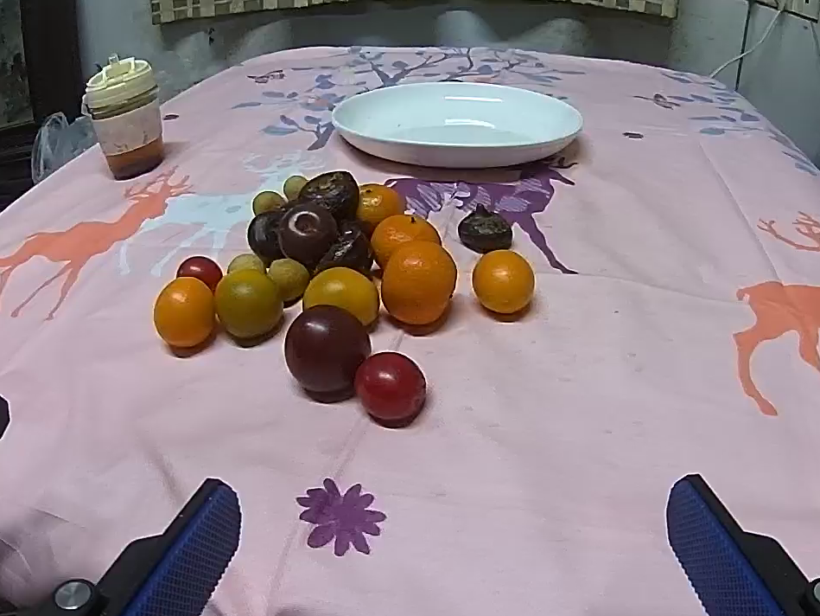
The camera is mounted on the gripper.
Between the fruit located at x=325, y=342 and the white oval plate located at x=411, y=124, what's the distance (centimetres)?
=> 39.7 cm
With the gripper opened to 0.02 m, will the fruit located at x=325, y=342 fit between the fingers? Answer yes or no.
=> no
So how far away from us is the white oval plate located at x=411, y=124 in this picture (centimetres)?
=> 55.5 cm
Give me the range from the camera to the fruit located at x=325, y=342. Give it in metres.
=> 0.235 m
